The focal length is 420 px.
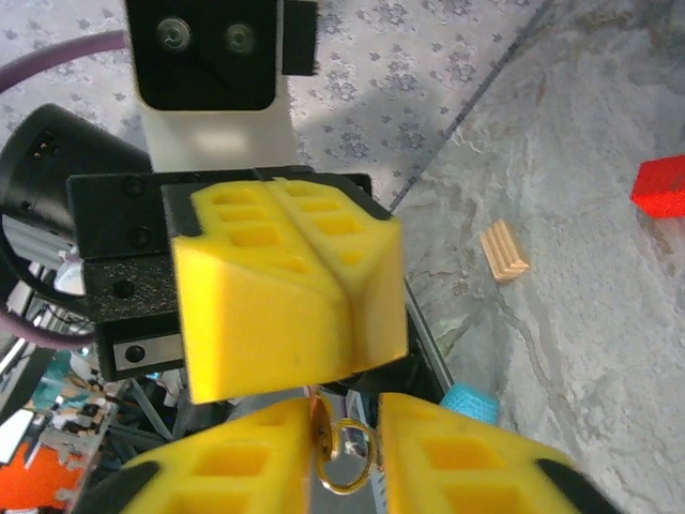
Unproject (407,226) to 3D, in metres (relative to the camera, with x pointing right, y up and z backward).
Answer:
(0.089, 0.044, -0.588)

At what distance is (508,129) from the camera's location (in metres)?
0.481

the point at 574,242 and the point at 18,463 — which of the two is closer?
the point at 574,242

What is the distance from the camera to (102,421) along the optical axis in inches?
136.38

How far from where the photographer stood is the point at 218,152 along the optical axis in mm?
137

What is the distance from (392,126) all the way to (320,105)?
0.364 feet

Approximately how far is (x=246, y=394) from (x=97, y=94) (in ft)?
2.019

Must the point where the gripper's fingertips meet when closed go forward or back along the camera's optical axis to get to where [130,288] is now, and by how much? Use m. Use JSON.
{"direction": "forward", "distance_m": 0.033}

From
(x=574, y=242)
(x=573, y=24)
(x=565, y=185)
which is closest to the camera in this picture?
(x=574, y=242)

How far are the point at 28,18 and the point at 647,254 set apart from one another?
2.255ft

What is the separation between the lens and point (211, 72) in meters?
0.123

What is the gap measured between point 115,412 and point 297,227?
419.6 centimetres

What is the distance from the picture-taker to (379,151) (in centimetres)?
63.7

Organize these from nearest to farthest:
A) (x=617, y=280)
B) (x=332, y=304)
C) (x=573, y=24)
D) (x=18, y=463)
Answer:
(x=332, y=304)
(x=617, y=280)
(x=573, y=24)
(x=18, y=463)

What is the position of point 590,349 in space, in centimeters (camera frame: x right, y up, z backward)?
(17.0, -6.3, -28.5)

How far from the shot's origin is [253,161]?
0.142 meters

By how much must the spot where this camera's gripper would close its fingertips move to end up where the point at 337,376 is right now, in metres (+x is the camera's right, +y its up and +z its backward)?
(-0.002, 0.016, 0.024)

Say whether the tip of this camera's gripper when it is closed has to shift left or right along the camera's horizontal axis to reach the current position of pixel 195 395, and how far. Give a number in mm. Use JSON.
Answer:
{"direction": "left", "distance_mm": 30}

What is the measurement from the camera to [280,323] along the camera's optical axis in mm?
71

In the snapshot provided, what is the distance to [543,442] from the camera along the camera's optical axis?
284 millimetres

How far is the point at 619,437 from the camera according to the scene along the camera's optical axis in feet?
0.810

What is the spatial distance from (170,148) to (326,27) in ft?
1.609

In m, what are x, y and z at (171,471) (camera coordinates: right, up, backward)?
(-0.026, -0.032, -0.062)

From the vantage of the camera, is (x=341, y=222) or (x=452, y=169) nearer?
(x=341, y=222)

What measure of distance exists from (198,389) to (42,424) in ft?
12.538

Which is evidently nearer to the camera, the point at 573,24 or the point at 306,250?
the point at 306,250

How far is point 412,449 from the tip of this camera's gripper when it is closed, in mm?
29
